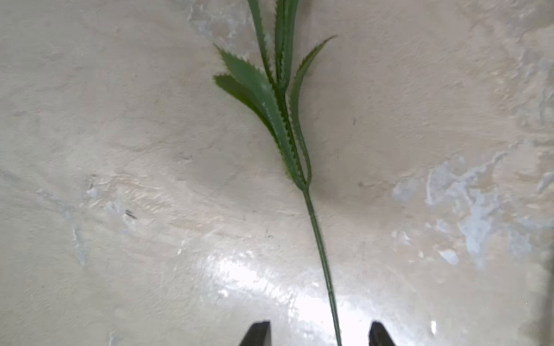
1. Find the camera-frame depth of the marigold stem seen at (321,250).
around 13.1 centimetres
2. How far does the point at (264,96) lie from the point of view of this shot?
around 11.8 centimetres
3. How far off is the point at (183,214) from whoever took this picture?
around 13.8 centimetres
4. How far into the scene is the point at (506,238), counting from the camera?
around 11.6 centimetres
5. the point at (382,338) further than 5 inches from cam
no
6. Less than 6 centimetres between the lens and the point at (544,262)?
no
